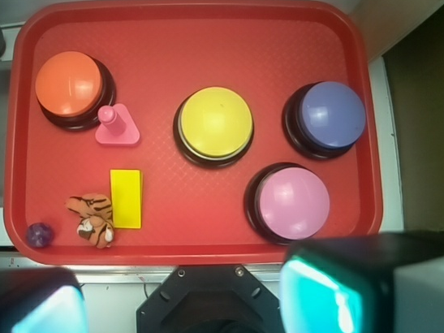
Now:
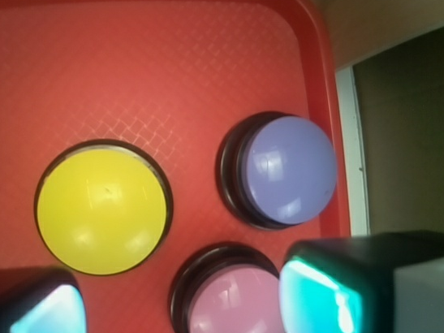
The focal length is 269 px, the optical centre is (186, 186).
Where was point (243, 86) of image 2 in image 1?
[303, 68]
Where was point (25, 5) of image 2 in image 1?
[178, 18]
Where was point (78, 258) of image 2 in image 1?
[199, 143]
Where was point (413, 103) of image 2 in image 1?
[424, 80]
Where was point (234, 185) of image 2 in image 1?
[294, 121]
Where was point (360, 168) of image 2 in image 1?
[392, 134]
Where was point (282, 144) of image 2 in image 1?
[326, 95]
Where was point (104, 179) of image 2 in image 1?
[219, 101]
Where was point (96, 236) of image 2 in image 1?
[211, 131]
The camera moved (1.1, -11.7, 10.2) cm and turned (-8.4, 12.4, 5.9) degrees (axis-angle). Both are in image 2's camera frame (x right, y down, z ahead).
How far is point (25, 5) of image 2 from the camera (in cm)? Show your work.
Match in image 1: (178, 18)
Lens distortion: too large to triangulate
Depth by eye: about 16.3 cm
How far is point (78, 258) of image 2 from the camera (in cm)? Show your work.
Match in image 1: (199, 143)
Lens distortion: small
Without the rotation = (199, 143) rotated by (8.4, -12.4, -5.9) degrees = (133, 102)
Shift in y = 102 - 258 = -156 px
Pixels from centre = 102 - 186 = -84 px
Depth = (focal length * move down - pixels from centre * move ahead) / shift = (269 * (-11.7) - (-84) * 10.2) / (-156) = (-3147.3 - (-856.8)) / (-156) = -2290.5 / (-156) = 14.7 cm
